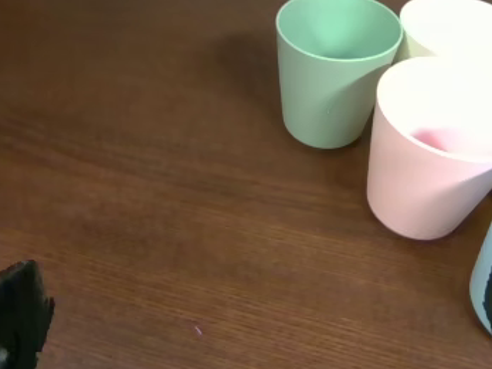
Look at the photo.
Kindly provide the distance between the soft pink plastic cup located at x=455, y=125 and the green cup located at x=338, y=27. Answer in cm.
10.0 cm.
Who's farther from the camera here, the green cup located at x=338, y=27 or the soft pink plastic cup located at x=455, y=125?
The green cup.
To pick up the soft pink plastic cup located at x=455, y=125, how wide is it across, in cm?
9.8 cm.
